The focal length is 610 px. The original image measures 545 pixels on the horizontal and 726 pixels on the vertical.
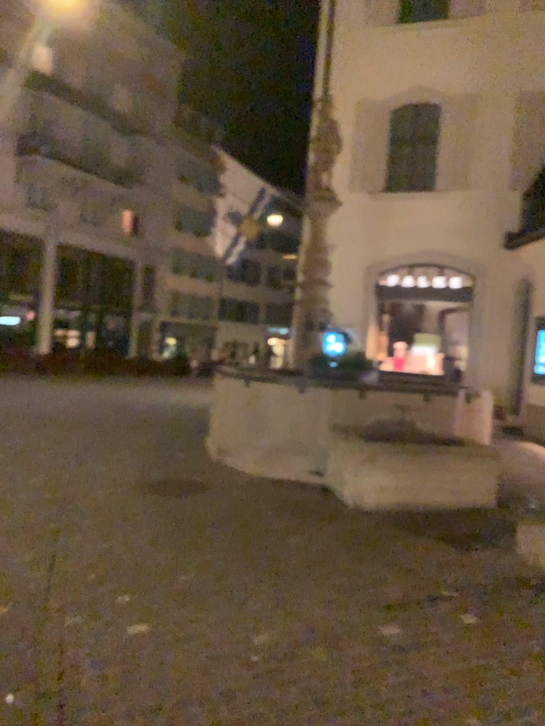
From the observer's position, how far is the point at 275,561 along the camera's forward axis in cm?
424

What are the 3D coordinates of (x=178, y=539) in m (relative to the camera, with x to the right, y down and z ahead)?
(-0.69, 1.37, 4.58)

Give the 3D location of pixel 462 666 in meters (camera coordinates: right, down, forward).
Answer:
(0.94, 1.52, 3.00)

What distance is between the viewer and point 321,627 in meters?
3.32

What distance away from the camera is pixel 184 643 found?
10.1ft

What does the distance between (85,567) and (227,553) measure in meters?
0.97

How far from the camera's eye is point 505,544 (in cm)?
477

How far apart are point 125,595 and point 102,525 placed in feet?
3.93

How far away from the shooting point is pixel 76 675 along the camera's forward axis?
280cm

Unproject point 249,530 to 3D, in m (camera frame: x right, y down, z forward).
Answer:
(-0.17, 1.38, 4.84)

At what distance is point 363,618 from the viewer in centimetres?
344

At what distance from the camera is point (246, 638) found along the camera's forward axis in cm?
316

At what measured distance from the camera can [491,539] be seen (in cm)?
490

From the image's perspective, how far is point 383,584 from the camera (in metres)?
3.93
